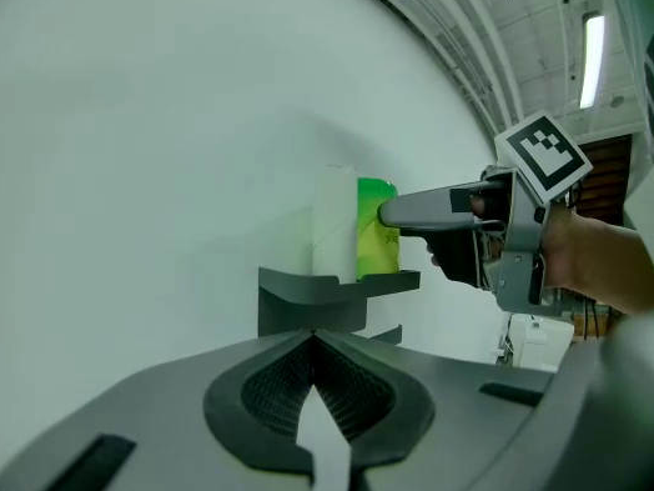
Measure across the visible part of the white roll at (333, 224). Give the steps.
True size ≈ 3.7 cm
Edge pixels: (312, 224), (356, 225)
Size in the image = √((356 - 312)² + (225 - 224)²) = 44 px
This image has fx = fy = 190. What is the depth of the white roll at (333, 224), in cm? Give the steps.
Distance = focal length · true size / size in the image = 190 · 3.7 / 44 = 16.0 cm
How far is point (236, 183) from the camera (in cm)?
19.6
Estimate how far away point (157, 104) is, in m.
0.154
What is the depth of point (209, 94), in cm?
18.4
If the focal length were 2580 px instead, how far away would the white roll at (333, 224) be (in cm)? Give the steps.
Distance = focal length · true size / size in the image = 2580 · 3.7 / 44 = 217.0 cm
